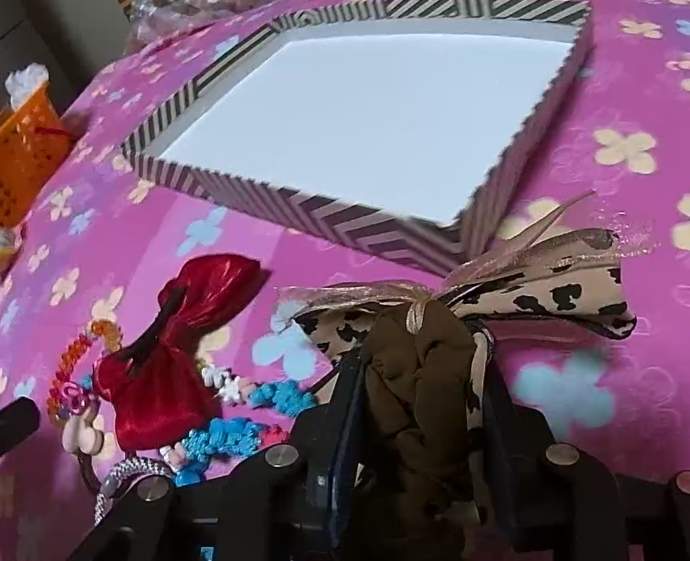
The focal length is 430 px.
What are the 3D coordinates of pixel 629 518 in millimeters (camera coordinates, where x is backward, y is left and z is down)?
(-55, -47, 43)

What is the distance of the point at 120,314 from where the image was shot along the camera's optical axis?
0.26 m

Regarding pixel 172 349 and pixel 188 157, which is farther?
pixel 188 157

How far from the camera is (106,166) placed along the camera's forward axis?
0.42 meters

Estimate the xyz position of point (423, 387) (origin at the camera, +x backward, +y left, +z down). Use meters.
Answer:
(-0.103, -0.019, 0.026)

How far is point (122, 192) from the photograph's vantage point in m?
0.37

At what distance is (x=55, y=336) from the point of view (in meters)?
0.28

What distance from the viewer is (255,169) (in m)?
0.29

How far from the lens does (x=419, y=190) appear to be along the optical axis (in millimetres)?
216

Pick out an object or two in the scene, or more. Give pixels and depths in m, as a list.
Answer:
- striped box (330,214): 0.185 m
- leopard bow (548,298): 0.107 m

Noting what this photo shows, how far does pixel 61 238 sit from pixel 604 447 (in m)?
0.47

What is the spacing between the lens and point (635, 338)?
0.426 ft

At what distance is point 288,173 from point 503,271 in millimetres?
182

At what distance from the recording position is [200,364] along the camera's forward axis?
20.2cm

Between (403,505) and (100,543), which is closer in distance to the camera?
(100,543)

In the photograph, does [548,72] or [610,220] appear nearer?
[610,220]

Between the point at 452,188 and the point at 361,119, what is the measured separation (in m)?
0.10
